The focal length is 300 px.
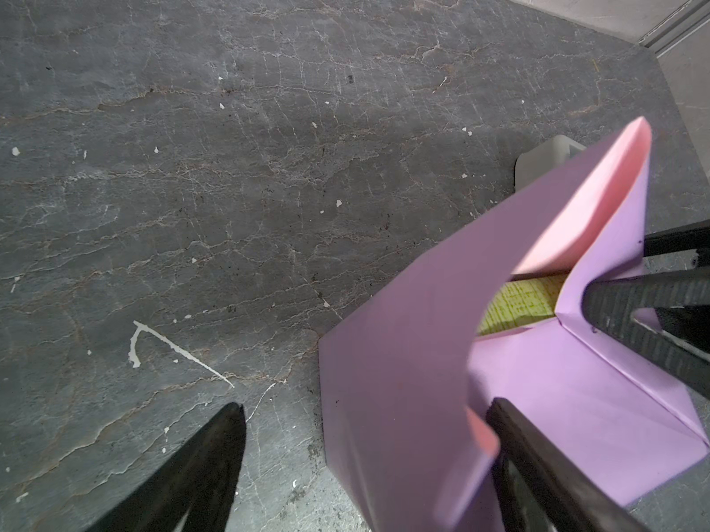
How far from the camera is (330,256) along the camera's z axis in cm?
23.2

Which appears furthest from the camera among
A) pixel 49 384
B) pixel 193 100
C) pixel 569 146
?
pixel 569 146

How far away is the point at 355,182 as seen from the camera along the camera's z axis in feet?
0.83

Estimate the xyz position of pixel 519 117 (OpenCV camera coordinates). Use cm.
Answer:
(19.7, -16.6, 34.0)

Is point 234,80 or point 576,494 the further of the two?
point 234,80

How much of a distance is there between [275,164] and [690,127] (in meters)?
0.71

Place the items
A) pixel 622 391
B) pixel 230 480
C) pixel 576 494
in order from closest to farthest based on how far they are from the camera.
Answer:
1. pixel 576 494
2. pixel 230 480
3. pixel 622 391

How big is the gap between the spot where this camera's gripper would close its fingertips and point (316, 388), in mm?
120

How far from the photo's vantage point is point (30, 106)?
7.63 inches

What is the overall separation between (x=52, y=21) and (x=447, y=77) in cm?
33.3

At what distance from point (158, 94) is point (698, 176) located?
0.72 metres

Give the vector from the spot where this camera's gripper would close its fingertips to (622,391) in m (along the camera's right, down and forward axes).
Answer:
(0.101, -0.001, 0.017)

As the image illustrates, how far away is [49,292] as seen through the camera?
177 millimetres

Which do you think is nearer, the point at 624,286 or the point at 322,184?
the point at 624,286

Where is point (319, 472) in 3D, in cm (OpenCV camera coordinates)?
(-2.2, 12.4, 19.8)

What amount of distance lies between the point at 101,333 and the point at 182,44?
20.7cm

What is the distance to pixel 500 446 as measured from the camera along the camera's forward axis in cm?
8.5

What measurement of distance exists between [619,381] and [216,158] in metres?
0.26

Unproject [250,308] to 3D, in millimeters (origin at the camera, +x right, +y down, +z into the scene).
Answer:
(-71, 27, 207)

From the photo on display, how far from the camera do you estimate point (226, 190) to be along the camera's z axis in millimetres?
219

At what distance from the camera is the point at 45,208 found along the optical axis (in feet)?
0.61

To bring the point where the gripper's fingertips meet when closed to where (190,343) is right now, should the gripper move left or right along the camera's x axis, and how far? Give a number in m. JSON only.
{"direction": "left", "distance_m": 0.105}

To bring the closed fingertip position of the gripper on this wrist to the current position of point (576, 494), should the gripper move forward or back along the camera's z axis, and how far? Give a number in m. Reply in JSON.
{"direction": "back", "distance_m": 0.037}

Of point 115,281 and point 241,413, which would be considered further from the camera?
point 115,281

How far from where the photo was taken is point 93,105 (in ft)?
0.67

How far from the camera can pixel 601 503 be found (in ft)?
0.19

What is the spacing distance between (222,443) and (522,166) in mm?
342
